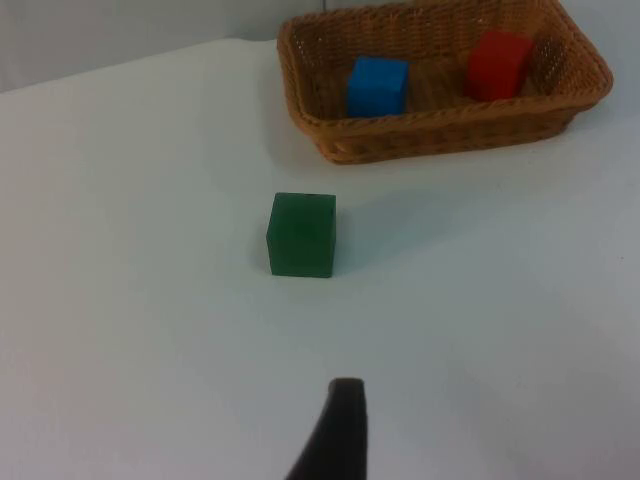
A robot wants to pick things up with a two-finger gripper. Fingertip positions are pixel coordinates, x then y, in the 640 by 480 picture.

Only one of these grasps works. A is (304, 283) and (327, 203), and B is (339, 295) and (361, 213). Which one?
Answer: A

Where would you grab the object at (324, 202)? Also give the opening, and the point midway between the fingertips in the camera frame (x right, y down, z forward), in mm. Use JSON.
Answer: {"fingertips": [[260, 238], [347, 242]], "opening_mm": 72, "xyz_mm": [-16, -9, 501]}

